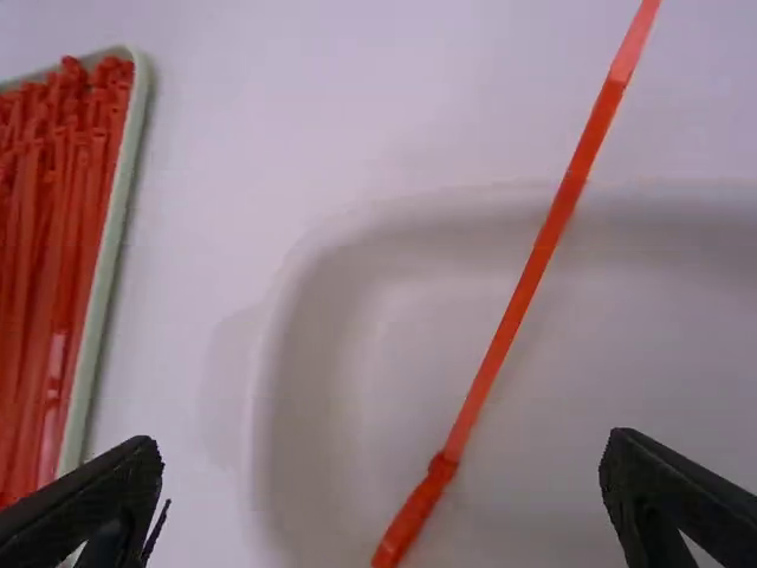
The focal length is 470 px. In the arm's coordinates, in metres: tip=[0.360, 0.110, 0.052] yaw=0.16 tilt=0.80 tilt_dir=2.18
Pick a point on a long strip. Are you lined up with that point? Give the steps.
Long strip: at (411, 517)
Spot straight below the gripper: (478, 435)
Gap right in the image ≈ -0.027 m
Gap up in the image ≈ -0.029 m
Image right, in the arm's axes = (cos(yaw), sin(yaw)) = (cos(0.16), sin(0.16)) = (0.987, 0.159)
Image up, in the arm's axes = (-sin(yaw), cos(yaw)) = (-0.159, 0.987)
Move = gap right × image right + gap up × image up = -0.027 × (0.987, 0.159) + (-0.029) × (-0.159, 0.987) = (-0.022, -0.033) m
New position = tip + move = (0.360, 0.110) + (-0.022, -0.033) = (0.338, 0.077) m
Distance to move = √((-0.022)² + (-0.033)²) = 0.040 m
Lined up (within 0.02 m)? 0.040 ≥ 0.02, so no
